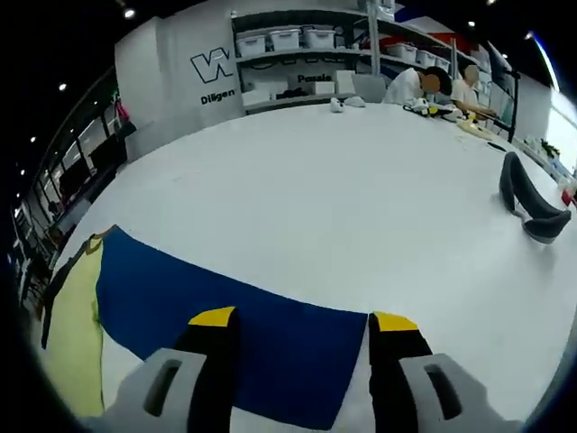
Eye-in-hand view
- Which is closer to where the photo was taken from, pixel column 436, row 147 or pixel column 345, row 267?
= pixel column 345, row 267
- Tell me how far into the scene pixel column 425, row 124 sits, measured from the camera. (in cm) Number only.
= 49.7
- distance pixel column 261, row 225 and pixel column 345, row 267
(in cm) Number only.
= 10.2
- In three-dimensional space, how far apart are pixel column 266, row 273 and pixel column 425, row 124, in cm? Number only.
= 71.2
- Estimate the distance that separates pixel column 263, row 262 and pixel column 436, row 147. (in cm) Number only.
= 45.3
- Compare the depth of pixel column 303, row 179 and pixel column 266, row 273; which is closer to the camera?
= pixel column 266, row 273
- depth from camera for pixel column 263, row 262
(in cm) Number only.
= 17.0
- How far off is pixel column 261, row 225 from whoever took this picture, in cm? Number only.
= 20.7
